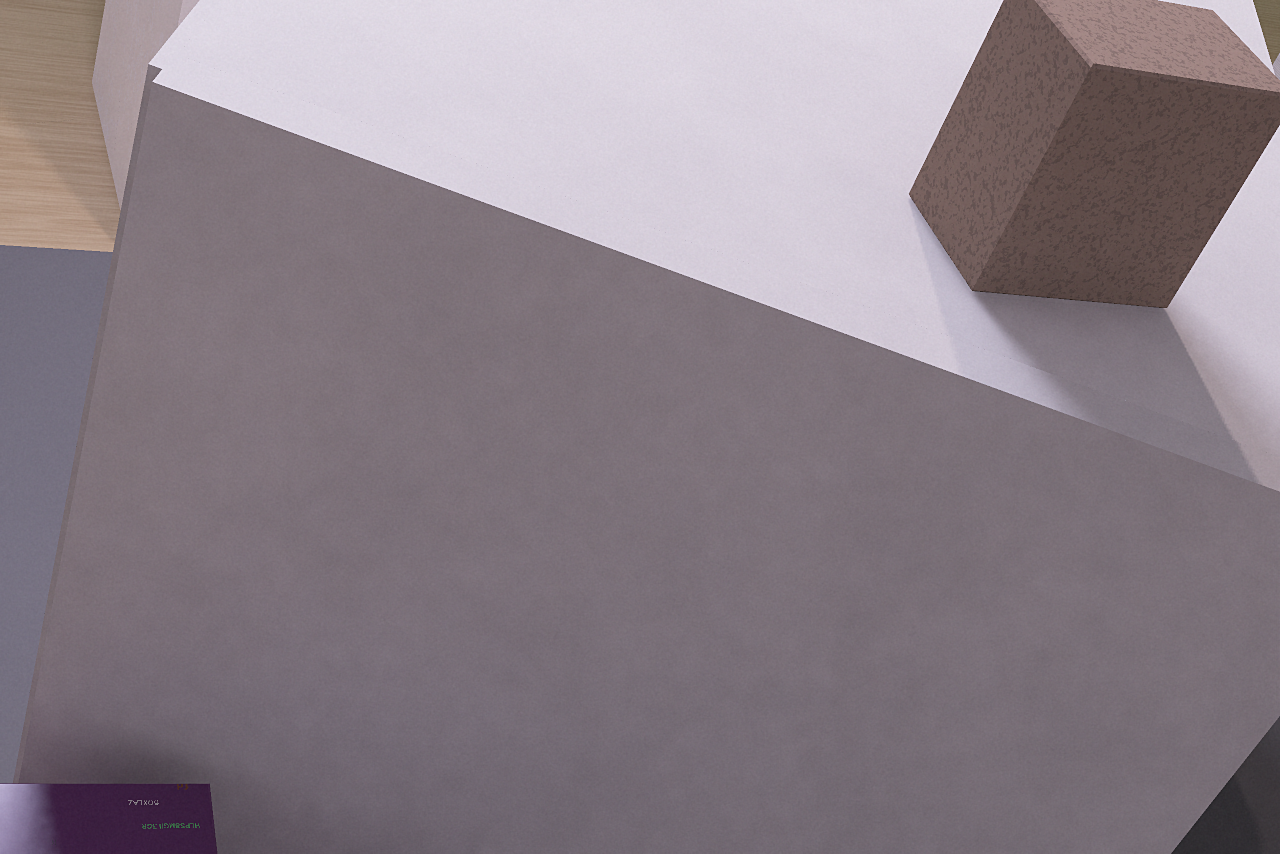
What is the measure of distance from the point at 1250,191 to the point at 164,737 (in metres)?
0.357

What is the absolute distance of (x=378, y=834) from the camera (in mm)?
556

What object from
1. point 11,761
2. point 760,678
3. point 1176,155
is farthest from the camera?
point 11,761

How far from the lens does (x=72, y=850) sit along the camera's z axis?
507 mm

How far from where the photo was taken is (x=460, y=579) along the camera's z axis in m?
0.493

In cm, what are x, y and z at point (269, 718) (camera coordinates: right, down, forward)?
(-10.4, 8.2, 53.4)

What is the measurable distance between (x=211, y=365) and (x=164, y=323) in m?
0.015

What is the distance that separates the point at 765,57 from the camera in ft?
1.736

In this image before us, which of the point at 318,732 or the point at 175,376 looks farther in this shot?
the point at 318,732

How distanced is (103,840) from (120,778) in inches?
1.83

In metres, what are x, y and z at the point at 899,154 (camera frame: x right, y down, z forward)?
(0.070, -0.073, 0.511)

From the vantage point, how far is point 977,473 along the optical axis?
1.477 feet

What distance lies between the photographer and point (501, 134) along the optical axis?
1.481ft

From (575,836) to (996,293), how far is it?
0.199m

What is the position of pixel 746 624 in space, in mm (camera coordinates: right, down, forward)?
(27, 51, 488)

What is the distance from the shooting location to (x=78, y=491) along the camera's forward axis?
1.619 feet

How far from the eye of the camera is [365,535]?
48.9 centimetres

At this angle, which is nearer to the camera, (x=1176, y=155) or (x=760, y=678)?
(x=1176, y=155)

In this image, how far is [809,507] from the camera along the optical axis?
1.520 ft

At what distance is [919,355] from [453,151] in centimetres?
11.7

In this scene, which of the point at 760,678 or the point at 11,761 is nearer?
the point at 760,678

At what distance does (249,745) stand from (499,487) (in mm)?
127

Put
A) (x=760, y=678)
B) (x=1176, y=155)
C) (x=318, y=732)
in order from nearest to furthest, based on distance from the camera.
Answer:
(x=1176, y=155) < (x=760, y=678) < (x=318, y=732)
